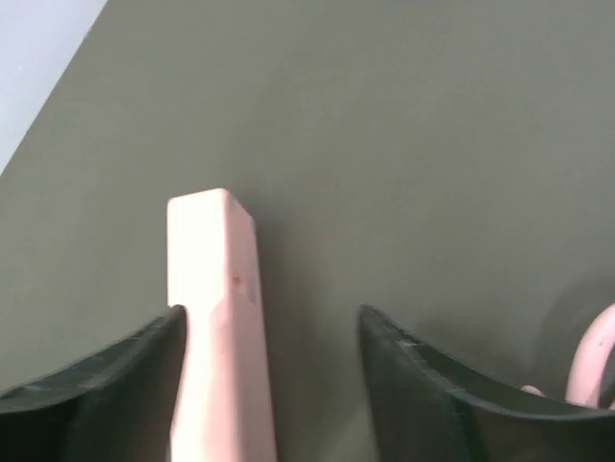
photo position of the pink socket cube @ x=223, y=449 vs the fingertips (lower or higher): Lower.
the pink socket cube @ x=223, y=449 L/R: Left.
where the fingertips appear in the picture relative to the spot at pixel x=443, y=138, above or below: Below.
